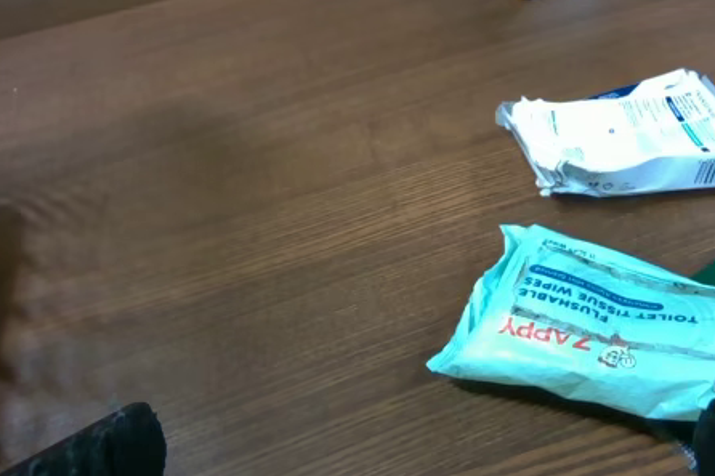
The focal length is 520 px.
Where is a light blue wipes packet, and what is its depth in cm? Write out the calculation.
Position in the image: (589, 326)
Endpoints: (623, 409), (653, 266)
Size in the image = sqrt((653 - 623)^2 + (409 - 266)^2) = 146 px
Actual size ≈ 5.5 cm
Distance from the camera = focal length * actual size / size in the image = 520 * 5.5 / 146 = 19.6 cm
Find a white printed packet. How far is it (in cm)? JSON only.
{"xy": [653, 138], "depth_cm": 26.0}
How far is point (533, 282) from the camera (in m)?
0.196
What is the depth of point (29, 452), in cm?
21.1
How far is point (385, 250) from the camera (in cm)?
26.0
